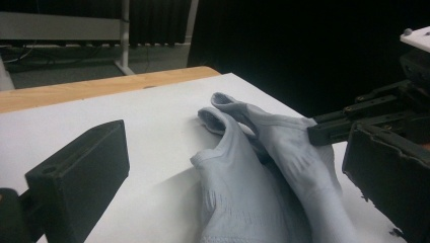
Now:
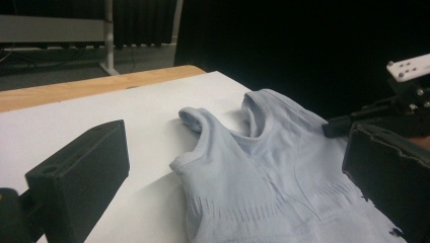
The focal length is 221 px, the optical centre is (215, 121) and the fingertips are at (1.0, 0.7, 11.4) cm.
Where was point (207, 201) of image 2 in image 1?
[221, 197]
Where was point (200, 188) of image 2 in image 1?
[216, 184]
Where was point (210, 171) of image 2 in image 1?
[227, 170]
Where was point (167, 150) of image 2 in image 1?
[186, 148]
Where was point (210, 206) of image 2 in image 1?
[223, 201]
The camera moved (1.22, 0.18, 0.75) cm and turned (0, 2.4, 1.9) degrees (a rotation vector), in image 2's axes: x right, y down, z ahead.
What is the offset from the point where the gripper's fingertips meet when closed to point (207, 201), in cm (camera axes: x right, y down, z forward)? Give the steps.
In image 1: (221, 197)
Lens distortion: small
Without the rotation = (221, 197) rotated by (0, -2.4, -1.9) degrees = (214, 197)
Parallax in x = 214 - 207 = 7 px, too small to triangulate
Depth: about 21.8 cm
Right of the camera = (x - centre x) * depth / focal length = (207 - 215) * 21.8 / 221 = -0.8 cm
Down from the camera = (y - centre y) * depth / focal length = (201 - 121) * 21.8 / 221 = 7.9 cm
Offset = (right, down, depth) - fingertips = (-0.8, 7.9, 21.8) - (1.0, 0.7, 11.4) = (-1.8, 7.2, 10.4) cm
If I closed now, would that point be between the fingertips? no
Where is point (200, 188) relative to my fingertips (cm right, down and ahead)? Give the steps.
In image 1: (216, 184)
Lens distortion: small
Without the rotation = (216, 184) rotated by (0, -2.4, -1.9) degrees = (209, 184)
Parallax in x = 209 - 200 = 9 px, too small to triangulate
Depth: about 22.3 cm
Right of the camera = (x - centre x) * depth / focal length = (200 - 215) * 22.3 / 221 = -1.5 cm
Down from the camera = (y - centre y) * depth / focal length = (188 - 121) * 22.3 / 221 = 6.8 cm
Offset = (right, down, depth) - fingertips = (-1.5, 6.8, 22.3) - (1.0, 0.7, 11.4) = (-2.5, 6.1, 10.9) cm
If I closed now, would that point be between the fingertips? no
